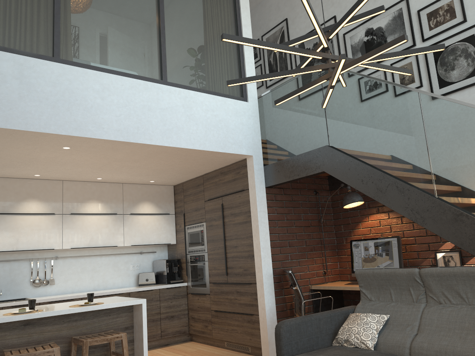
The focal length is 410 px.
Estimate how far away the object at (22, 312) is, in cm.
345.7
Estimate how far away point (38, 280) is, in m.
5.556
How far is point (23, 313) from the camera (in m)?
3.492
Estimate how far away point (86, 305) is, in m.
3.776
